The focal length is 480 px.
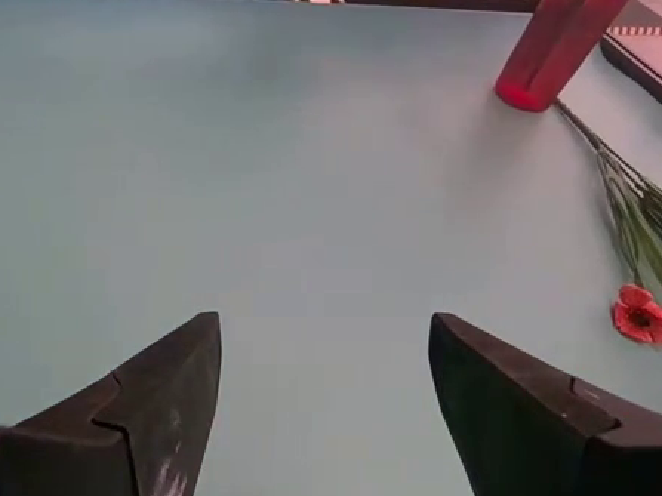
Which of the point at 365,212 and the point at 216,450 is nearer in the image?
the point at 216,450

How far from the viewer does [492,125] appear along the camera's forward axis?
408 millimetres

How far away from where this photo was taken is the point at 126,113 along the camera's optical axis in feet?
1.02

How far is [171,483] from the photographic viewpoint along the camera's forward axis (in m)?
0.07

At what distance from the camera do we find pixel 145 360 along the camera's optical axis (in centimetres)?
7.6

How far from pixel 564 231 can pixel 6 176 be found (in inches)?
13.90

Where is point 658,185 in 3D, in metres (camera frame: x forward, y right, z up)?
(0.399, 0.254, 0.048)

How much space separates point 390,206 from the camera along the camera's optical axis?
0.31 metres

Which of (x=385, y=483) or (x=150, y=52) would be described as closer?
(x=385, y=483)

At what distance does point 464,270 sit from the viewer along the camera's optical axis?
292 millimetres

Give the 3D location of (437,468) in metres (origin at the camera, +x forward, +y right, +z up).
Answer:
(0.211, 0.045, -0.096)

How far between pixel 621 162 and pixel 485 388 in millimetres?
393

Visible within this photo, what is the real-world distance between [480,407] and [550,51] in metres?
0.40

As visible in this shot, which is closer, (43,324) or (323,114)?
(43,324)

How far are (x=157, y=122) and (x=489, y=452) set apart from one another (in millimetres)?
297

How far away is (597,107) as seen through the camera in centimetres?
46.3

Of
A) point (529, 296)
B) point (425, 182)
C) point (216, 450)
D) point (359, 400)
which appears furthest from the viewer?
point (425, 182)

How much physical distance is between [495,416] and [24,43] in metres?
0.40

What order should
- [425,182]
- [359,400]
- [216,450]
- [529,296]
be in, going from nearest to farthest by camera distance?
[216,450]
[359,400]
[529,296]
[425,182]

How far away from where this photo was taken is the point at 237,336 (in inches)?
8.97

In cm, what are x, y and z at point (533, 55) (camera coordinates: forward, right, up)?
(41.1, 16.5, 15.8)

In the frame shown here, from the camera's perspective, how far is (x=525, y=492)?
0.07 metres

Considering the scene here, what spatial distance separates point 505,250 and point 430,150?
3.88 inches
